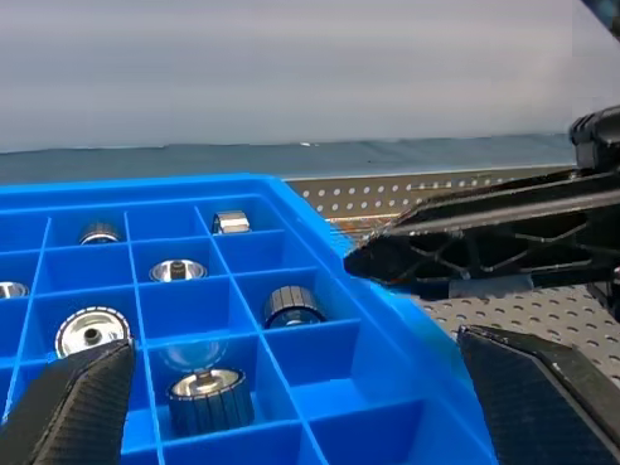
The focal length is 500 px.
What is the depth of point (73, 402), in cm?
7.3
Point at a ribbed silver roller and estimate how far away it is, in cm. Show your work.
Pixel: (290, 306)
Edges: (264, 309), (316, 302)
Span in pixels = sqrt((316 - 264)**2 + (309 - 302)**2) = 52 px
True span ~ 2.8 cm
Distance = focal length * true span / span in pixels = 500 * 2.8 / 52 = 26.9 cm
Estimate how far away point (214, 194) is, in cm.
36.6
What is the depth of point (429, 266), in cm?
16.4
